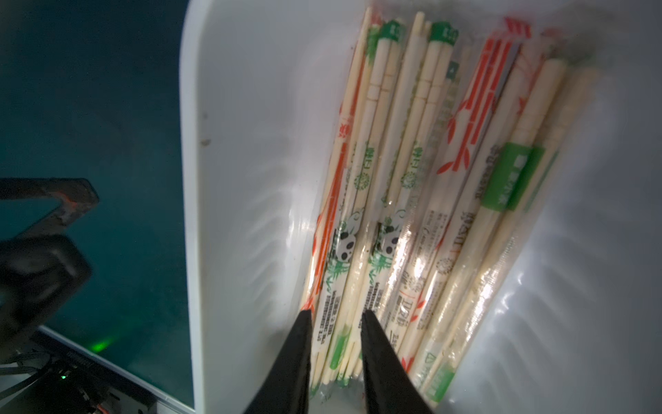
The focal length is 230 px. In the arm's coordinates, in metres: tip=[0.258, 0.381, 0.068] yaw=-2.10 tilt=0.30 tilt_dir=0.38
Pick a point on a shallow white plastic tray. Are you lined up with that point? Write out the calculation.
Shallow white plastic tray: pixel (564, 352)
Going straight down, the gripper lands at: (344, 287)
Gap right in the image ≈ 0.097 m
Gap up in the image ≈ -0.012 m
Image right, in the arm's axes = (cos(yaw), sin(yaw)) = (cos(-2.10), sin(-2.10)) = (-0.505, -0.863)
Image up, in the arm's axes = (-sin(yaw), cos(yaw)) = (0.863, -0.505)
Move = gap right × image right + gap up × image up = 0.097 × (-0.505, -0.863) + (-0.012) × (0.863, -0.505) = (-0.059, -0.078) m
Goal = tip + move = (0.258, 0.381) + (-0.059, -0.078) = (0.199, 0.303) m
Length of the move = √((-0.059)² + (-0.078)²) = 0.098 m
Lined up (within 0.02 m)? 0.098 ≥ 0.02, so no
